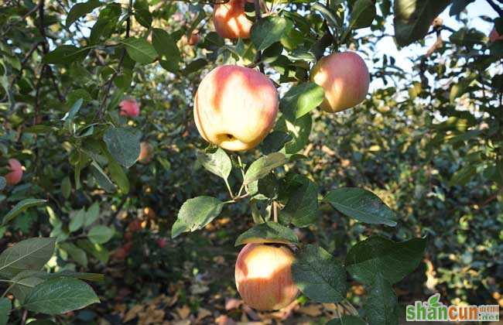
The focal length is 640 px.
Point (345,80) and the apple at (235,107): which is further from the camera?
Point (345,80)
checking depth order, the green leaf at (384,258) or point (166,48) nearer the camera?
The green leaf at (384,258)
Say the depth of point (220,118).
67.4 centimeters
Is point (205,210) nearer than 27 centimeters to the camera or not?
Nope
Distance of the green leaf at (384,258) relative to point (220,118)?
22.3 centimeters
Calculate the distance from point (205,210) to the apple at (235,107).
11.1 centimeters
